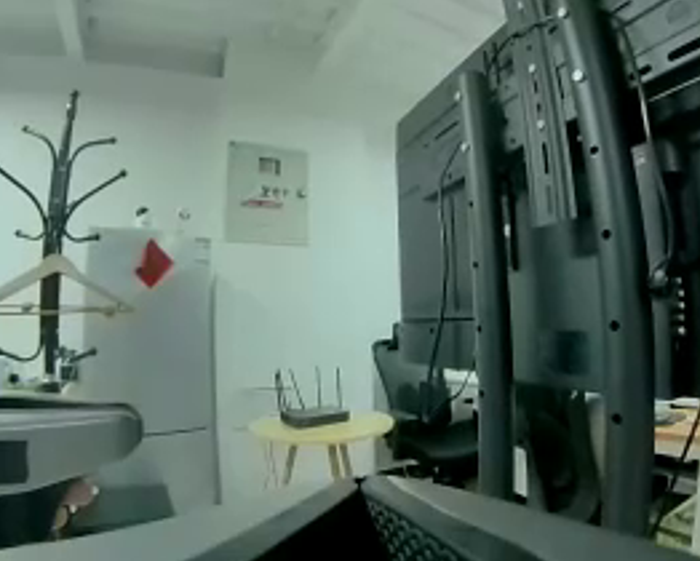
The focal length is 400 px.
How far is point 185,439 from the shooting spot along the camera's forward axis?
5.093 ft

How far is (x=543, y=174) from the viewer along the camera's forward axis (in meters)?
0.485

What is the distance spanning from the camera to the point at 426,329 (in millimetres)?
870

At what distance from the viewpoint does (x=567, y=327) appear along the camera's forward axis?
0.503 metres

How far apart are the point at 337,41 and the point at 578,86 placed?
6.992 ft

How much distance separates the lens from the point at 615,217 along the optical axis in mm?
344

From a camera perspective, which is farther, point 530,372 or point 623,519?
point 530,372

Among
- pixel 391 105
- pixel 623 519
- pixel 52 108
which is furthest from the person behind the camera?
pixel 391 105

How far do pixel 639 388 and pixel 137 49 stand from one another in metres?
2.879

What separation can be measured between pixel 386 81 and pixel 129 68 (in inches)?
66.54

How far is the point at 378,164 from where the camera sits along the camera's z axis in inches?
99.16

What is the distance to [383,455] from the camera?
2344 mm

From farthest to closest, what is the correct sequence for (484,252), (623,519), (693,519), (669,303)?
(693,519), (484,252), (669,303), (623,519)

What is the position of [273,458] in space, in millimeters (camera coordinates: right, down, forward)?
(-381, 883, 1886)

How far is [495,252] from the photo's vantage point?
0.536 m

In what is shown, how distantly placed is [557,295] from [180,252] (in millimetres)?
1492

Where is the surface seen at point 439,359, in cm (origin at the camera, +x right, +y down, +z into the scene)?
(18.7, 16.5, 81.7)

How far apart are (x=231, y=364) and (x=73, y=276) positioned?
3.817 ft

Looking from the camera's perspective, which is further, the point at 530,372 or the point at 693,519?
the point at 693,519

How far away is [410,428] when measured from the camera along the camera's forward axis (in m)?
2.152

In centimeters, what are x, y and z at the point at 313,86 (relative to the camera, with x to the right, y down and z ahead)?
(-23.1, -122.5, 239.5)

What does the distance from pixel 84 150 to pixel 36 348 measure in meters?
1.078

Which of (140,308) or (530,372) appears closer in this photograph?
(530,372)
